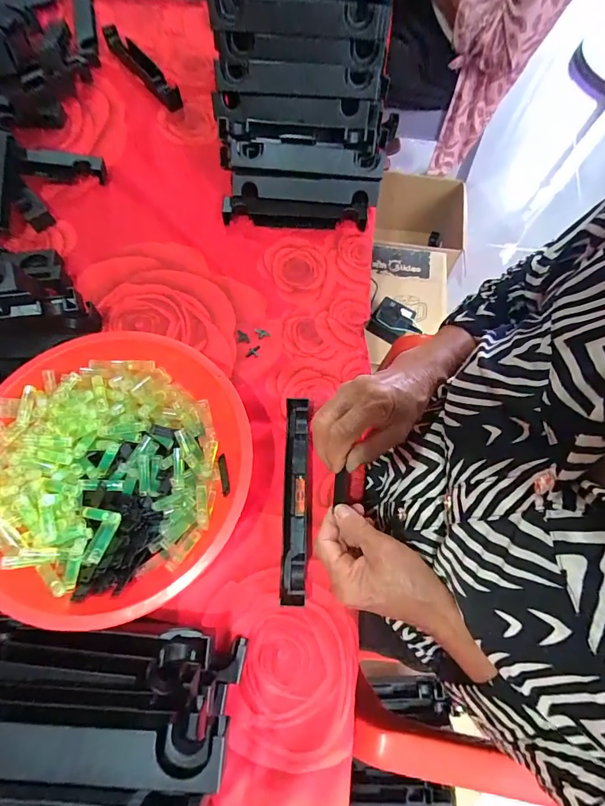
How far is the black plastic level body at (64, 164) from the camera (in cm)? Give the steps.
Opposite edges: (20, 160), (107, 174)
Real size ≈ 11.8 cm
Apparent size = √((107 - 20)² + (174 - 160)²) = 88 px
Focal length ≈ 380 px
Distance from the camera = focal length · real size / apparent size = 380 · 11.8 / 88 = 51.0 cm
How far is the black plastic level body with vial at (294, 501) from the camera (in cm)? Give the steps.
Opposite edges: (301, 398), (293, 606)
Real size ≈ 20.8 cm
Apparent size = √((301 - 293)² + (606 - 398)²) = 208 px
Distance from the camera = focal length · real size / apparent size = 380 · 20.8 / 208 = 38.0 cm
